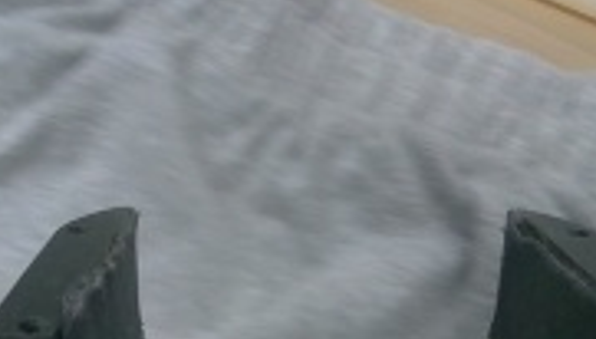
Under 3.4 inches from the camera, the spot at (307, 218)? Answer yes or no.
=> No.
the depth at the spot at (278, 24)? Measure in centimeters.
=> Somewhere near 23.5 centimeters.
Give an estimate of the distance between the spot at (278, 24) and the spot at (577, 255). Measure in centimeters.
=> I'd say 16.4 centimeters.
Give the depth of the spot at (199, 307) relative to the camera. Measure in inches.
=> 6.9 inches from the camera.
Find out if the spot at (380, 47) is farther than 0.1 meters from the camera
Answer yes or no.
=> Yes.
